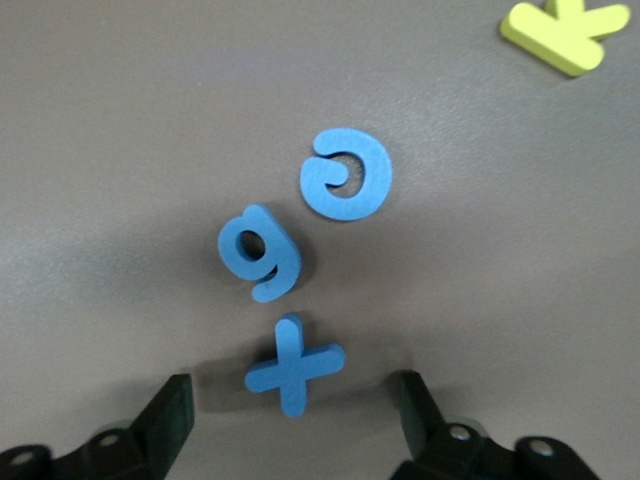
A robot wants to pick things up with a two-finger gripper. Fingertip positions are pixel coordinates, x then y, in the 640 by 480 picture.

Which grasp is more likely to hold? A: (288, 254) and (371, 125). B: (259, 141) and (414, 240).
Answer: B

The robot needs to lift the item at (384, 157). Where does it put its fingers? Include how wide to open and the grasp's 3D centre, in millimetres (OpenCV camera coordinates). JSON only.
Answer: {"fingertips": [[272, 158], [418, 192]], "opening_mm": 53, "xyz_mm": [8, -23, 137]}

